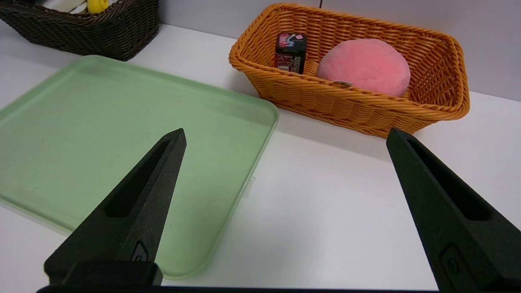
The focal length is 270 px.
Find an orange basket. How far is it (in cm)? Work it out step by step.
Location: (346, 104)
Endpoints: (230, 50), (469, 95)
Size in the image = sqrt((469 - 230)**2 + (95 - 50)**2) = 243 px
Physical size ~ 28.9 cm
Depth = focal length * physical size / size in the image = 270 * 28.9 / 243 = 32.1 cm
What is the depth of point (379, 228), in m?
0.289
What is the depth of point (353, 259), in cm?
26.7
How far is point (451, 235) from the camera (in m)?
0.080
